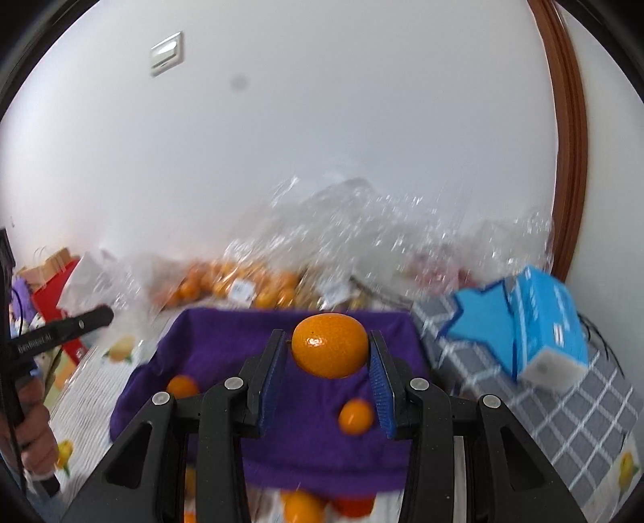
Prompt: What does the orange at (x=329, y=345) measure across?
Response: Close to 0.035 m.

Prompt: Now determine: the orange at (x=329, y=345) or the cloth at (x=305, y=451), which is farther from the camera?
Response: It's the cloth.

